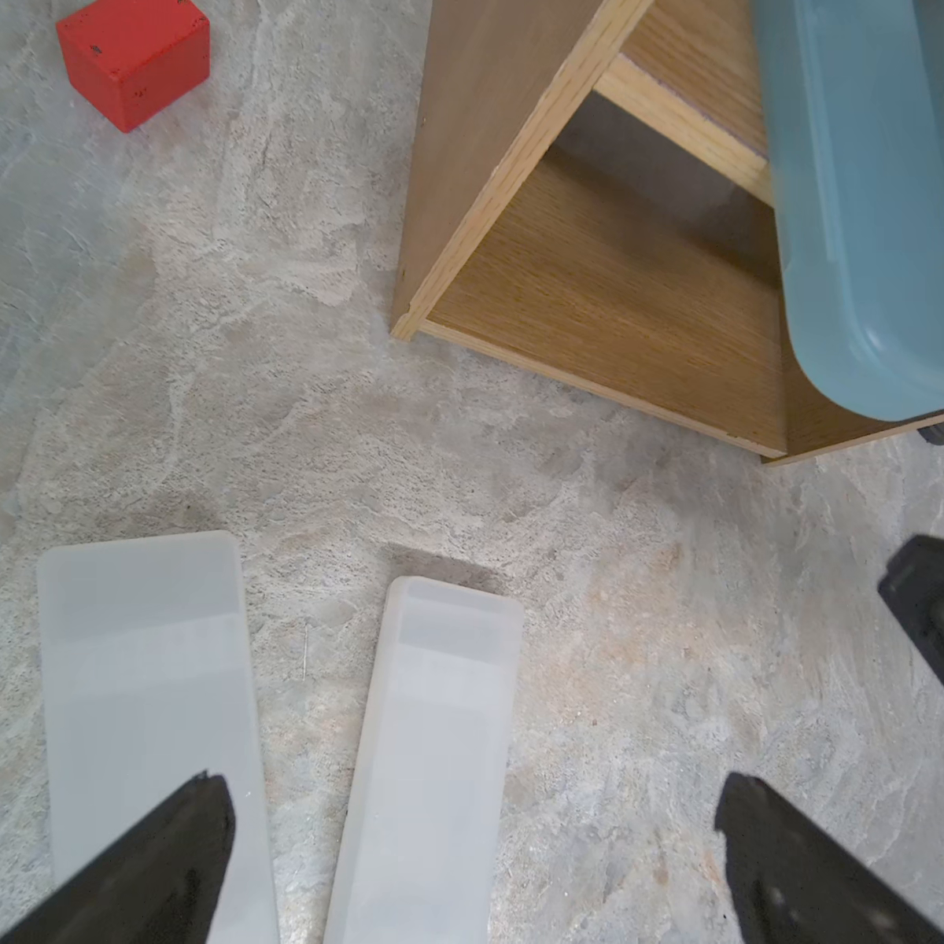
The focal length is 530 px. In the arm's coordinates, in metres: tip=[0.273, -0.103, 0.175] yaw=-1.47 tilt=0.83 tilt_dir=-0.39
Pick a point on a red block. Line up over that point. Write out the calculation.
Red block: pixel (134, 44)
Going straight down, the gripper lands at: (307, 695)
Gap right in the picture ≈ -0.097 m
Gap up in the picture ≈ 0.254 m
Picture right, in the arm's axes = (cos(yaw), sin(yaw)) = (cos(-1.47), sin(-1.47)) = (0.101, -0.995)
Picture up, in the arm's axes = (-sin(yaw), cos(yaw)) = (0.995, 0.101)
Move = gap right × picture right + gap up × picture up = -0.097 × (0.101, -0.995) + 0.254 × (0.995, 0.101) = (0.243, 0.122) m
Target = tip + move = (0.273, -0.103) + (0.243, 0.122) = (0.516, 0.019) m
Distance to move = √(0.243² + 0.122²) = 0.272 m
Lined up already (within 0.02 m)? 0.272 ≥ 0.02, so no
